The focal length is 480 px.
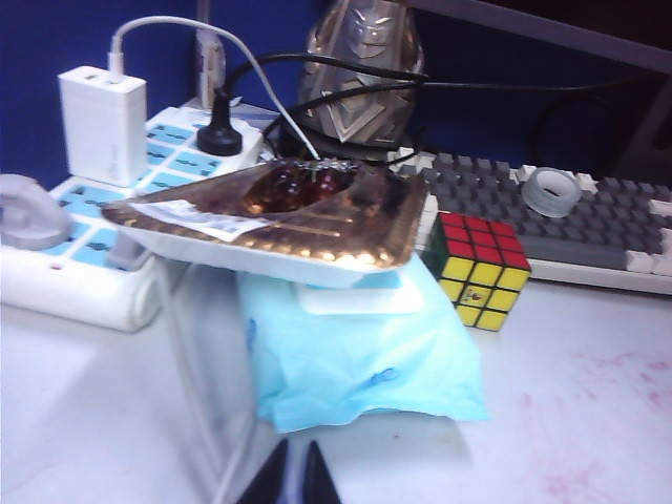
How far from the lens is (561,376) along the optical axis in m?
0.318

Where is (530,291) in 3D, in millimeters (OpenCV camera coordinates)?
(152, 31, 390)

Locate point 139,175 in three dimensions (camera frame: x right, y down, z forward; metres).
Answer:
(-0.150, -0.056, 0.349)

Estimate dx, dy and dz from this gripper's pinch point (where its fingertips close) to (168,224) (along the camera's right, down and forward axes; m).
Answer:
(-0.063, -0.050, 0.102)

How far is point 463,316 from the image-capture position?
33.6 centimetres

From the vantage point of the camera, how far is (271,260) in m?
0.192

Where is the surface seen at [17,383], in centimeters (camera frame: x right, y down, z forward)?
(-16.4, 6.6, 24.0)

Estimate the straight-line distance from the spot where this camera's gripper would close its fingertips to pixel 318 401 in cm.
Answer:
12.9

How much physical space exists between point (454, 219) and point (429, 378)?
5.46 inches

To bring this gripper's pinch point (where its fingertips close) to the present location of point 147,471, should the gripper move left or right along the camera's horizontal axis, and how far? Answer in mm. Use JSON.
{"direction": "left", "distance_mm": 80}

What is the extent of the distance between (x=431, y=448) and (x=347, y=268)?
0.418 ft

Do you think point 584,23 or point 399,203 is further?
point 584,23

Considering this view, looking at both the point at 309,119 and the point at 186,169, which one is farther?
the point at 309,119

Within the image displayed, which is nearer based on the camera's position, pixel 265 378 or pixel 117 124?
pixel 265 378

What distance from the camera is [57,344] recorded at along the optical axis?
0.263m

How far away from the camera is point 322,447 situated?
9.55 inches

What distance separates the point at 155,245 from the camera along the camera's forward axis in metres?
0.203

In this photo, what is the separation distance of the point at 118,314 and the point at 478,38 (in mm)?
454

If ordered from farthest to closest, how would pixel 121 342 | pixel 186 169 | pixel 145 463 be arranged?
1. pixel 186 169
2. pixel 121 342
3. pixel 145 463

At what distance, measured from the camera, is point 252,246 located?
0.622ft

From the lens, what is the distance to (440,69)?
538 mm

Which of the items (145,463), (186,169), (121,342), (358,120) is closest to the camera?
(145,463)

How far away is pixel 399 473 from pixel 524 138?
1.486ft

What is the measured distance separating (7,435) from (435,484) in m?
0.203

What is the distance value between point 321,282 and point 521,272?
16.7cm

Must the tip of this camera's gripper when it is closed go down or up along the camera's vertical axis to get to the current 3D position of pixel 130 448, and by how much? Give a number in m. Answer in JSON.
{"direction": "down", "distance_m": 0.054}

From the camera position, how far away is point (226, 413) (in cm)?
24.8
